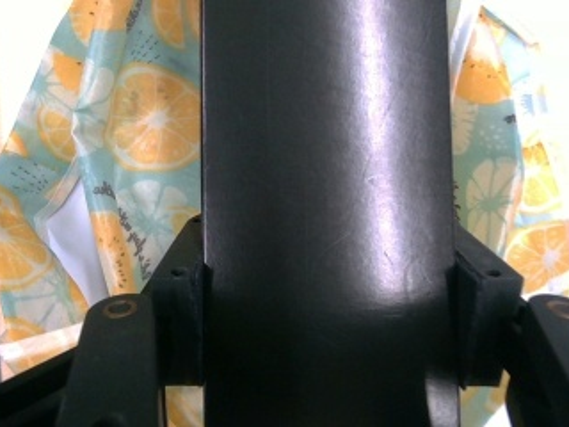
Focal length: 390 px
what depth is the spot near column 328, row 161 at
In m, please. Approximately 0.081 metres.
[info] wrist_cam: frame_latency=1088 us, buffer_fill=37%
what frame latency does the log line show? the frame latency is 1088 us.
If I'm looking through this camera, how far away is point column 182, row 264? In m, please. Estimated at 0.077 metres.
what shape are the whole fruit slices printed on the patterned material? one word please round
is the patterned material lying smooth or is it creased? creased and rumpled
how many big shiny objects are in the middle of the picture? there's just one.
